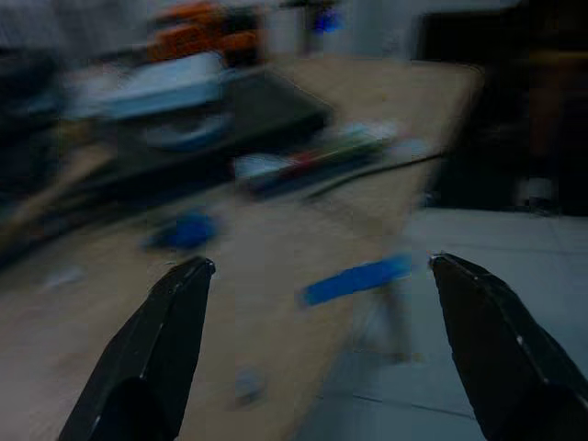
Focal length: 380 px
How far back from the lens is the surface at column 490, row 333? 8.0 cm.
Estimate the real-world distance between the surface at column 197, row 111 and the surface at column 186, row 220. 11.3 cm.
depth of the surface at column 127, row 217 35.8 cm.
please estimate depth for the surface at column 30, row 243 33.8 cm.
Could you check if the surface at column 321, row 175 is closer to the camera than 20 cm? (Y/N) N.
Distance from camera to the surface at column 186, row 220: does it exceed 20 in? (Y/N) N.
